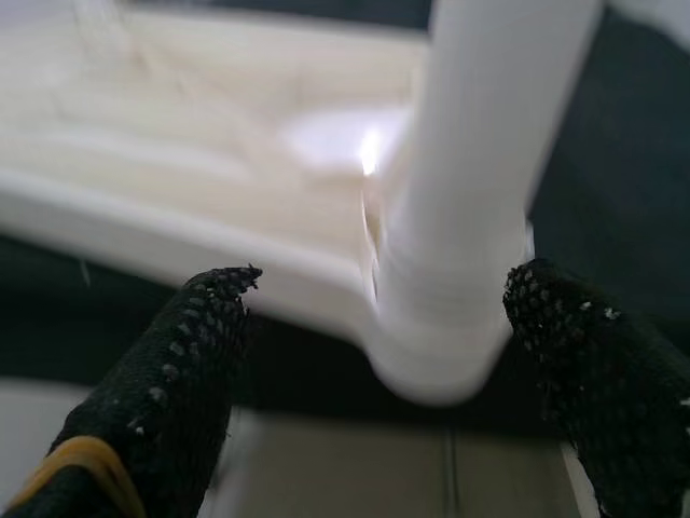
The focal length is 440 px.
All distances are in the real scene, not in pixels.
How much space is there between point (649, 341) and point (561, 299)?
0.057ft

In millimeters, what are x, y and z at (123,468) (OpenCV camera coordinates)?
(-28, 27, 54)

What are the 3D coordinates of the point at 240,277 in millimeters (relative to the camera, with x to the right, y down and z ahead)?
(-22, 5, 93)

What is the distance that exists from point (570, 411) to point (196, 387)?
0.212 ft

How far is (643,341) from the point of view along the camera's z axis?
66 millimetres

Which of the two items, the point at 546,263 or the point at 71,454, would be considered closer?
the point at 71,454

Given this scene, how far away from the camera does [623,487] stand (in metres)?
0.064

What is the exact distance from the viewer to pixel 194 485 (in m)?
0.065

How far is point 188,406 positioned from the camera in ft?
0.216

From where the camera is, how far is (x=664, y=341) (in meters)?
0.068

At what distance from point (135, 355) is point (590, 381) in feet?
0.241

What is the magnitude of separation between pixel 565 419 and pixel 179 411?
0.067 meters

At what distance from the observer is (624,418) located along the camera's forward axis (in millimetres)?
66

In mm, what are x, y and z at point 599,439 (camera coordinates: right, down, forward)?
(41, 30, 70)

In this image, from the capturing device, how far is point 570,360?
7.7 cm

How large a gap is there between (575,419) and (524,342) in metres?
0.021

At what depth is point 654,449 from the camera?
6.1cm

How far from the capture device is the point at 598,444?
7.0 centimetres

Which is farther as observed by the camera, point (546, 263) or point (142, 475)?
point (546, 263)
